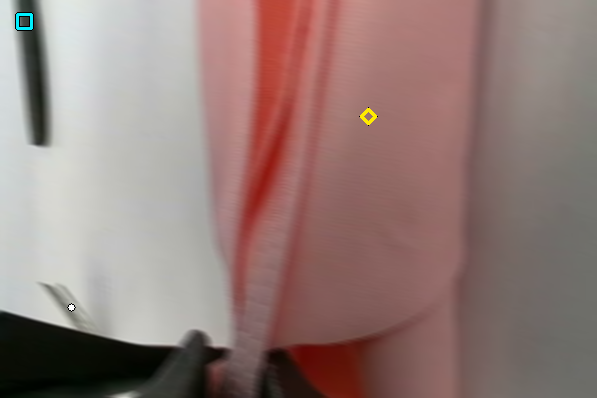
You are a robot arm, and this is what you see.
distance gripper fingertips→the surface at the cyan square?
24.4cm.
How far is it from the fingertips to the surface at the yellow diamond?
6.3cm.
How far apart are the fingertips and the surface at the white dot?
17.6cm.
